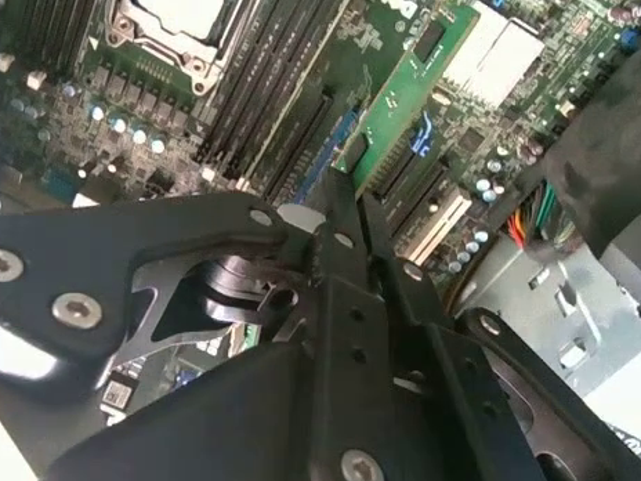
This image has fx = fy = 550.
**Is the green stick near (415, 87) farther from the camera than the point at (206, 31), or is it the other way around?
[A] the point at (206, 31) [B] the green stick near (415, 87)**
A

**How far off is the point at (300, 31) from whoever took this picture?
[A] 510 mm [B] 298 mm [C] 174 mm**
B

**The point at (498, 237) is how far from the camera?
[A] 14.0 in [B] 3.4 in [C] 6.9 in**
A

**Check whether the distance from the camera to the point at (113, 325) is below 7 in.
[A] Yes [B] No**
A

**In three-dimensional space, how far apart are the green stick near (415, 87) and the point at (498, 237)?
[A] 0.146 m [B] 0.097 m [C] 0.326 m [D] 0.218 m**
D

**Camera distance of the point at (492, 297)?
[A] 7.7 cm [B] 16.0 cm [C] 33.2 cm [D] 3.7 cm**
C

